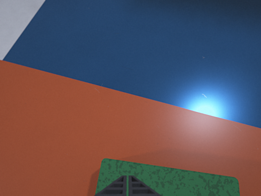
Q: If I'm looking through this camera, how far away is point (23, 21)?
A: Around 132.8 cm.
Q: Compare point (95, 84) with point (47, 21): which one is closer to the camera?
A: The closer one is point (95, 84).
Q: Camera-to-point (196, 54) range?
A: 22.4 cm, roughly.
Q: Estimate how far from the lens point (234, 98) is.
A: About 19.7 cm.
Q: Under 20 cm from the camera, point (148, 157)? (yes/no)
A: Yes
